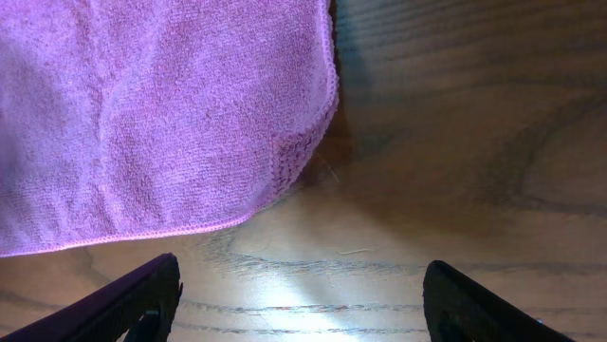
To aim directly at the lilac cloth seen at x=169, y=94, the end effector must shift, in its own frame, up.
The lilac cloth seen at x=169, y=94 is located 130 mm from the end effector's fingertips.
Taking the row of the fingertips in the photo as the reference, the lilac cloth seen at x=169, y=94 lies above it.
